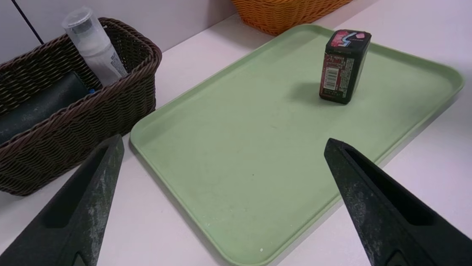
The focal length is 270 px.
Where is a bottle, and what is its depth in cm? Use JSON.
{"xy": [83, 28], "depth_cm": 30.2}
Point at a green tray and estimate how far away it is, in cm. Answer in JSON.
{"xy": [229, 143], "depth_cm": 35.9}
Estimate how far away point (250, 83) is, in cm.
43.1
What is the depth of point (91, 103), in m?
0.31
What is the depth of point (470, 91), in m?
0.34
